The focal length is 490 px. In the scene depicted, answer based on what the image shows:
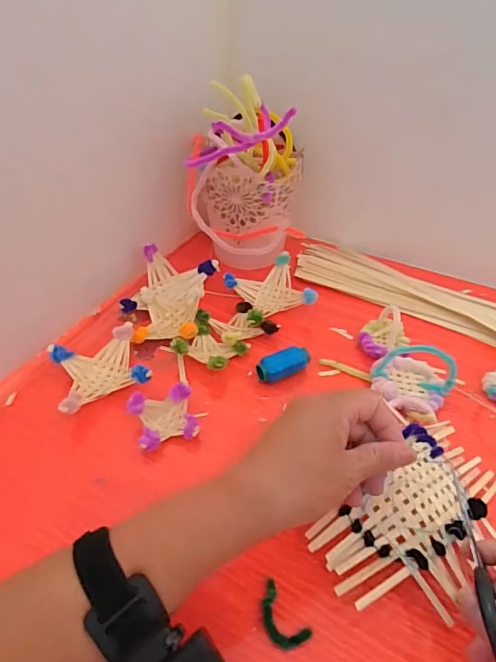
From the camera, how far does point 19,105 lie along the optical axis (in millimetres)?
481

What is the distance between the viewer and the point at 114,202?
0.57 meters

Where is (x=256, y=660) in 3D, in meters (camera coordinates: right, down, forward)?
(0.006, 0.212, 0.312)

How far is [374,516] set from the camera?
13.69 inches

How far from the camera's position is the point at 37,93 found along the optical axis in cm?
49.3

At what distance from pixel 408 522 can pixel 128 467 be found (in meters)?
0.23

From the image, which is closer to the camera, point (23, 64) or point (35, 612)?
point (35, 612)

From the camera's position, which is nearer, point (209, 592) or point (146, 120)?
point (209, 592)

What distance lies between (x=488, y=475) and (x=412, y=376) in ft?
0.39

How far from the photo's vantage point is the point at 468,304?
0.58 m

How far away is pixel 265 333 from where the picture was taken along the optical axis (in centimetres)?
53.0

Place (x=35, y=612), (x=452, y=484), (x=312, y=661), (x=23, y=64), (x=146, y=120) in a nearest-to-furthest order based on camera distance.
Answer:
(x=35, y=612), (x=312, y=661), (x=452, y=484), (x=23, y=64), (x=146, y=120)

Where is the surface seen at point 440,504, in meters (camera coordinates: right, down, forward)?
(0.140, 0.127, 0.355)

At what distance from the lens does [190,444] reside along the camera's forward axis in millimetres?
442

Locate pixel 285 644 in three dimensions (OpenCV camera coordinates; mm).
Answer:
(25, 206, 319)

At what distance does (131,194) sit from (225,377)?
260 millimetres

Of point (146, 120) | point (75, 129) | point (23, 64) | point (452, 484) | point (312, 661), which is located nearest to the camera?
point (312, 661)

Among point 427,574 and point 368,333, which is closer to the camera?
point 427,574

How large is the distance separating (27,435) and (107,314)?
0.16 meters

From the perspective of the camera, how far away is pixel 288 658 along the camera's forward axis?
0.31 metres

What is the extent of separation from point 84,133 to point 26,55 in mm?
89

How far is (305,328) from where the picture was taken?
21.57 inches

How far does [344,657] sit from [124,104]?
1.882ft
